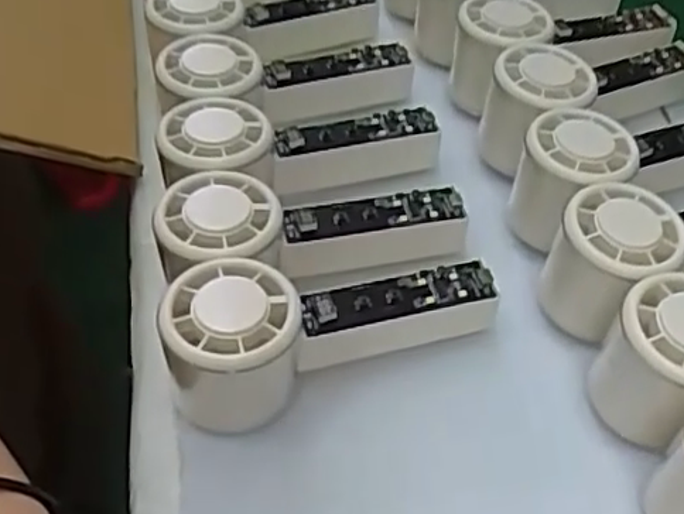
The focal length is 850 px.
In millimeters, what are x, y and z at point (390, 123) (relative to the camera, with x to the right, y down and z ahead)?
(27, -73, 469)

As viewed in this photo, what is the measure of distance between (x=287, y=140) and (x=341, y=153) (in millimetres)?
30

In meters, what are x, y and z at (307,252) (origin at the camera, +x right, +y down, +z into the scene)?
(-0.016, -0.002, 0.416)

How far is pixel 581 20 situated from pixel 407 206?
0.659 ft

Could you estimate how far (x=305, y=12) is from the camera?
53.9 centimetres

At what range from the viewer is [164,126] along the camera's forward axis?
43.9cm

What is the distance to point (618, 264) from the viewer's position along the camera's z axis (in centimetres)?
36.1

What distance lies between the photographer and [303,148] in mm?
452

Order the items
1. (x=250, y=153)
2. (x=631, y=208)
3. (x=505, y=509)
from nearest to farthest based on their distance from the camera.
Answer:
(x=505, y=509) < (x=631, y=208) < (x=250, y=153)

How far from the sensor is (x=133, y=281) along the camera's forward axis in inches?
18.49

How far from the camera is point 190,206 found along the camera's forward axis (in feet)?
1.30

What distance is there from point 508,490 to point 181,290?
6.25 inches

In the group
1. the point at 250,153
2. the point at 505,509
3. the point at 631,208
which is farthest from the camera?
the point at 250,153

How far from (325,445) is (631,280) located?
150 mm

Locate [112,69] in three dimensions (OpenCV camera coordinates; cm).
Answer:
(-19.1, -15.7, 73.9)

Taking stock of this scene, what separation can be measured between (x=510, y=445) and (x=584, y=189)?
4.80 inches

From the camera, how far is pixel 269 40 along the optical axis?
53.8cm

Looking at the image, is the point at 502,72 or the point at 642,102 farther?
the point at 642,102

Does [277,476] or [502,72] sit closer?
[277,476]

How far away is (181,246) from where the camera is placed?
380 millimetres

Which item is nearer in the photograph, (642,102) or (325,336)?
(325,336)

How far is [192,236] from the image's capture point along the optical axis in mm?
382

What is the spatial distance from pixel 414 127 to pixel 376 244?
8.5 centimetres
